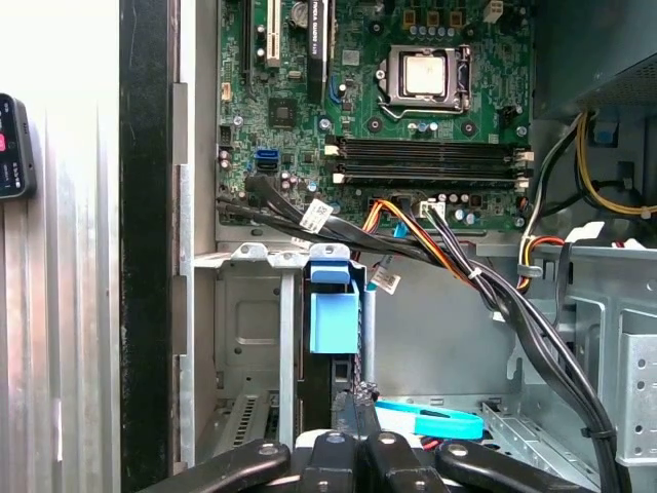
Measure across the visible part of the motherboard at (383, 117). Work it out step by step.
True size ≈ 24.5 cm
Endpoints: (218, 117), (529, 117)
Size in pixels = 529 - 218 = 311 px
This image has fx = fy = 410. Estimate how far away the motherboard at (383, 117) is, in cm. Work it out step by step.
Distance from the camera = focal length · true size / size in pixels = 410 · 24.5 / 311 = 32.3 cm
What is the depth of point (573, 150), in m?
0.326
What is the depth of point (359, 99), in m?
0.312
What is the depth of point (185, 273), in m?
0.161
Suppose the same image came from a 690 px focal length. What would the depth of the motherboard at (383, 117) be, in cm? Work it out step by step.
Distance from the camera = focal length · true size / size in pixels = 690 · 24.5 / 311 = 54.4 cm
